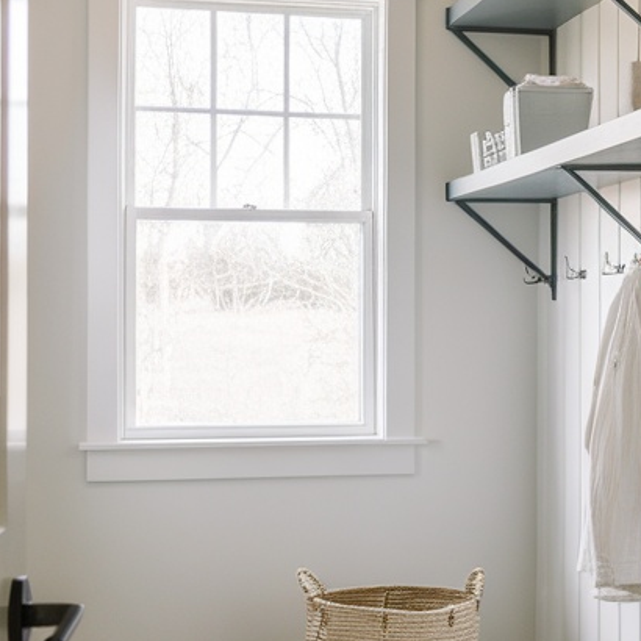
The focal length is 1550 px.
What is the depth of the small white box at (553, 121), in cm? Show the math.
Opposite edges: (503, 113), (591, 113)
Physical span ≈ 21.6 cm
Span in pixels = 591 − 503 = 88 px
Distance from the camera = focal length × physical span / span in pixels = 1550 × 21.6 / 88 = 380.5 cm
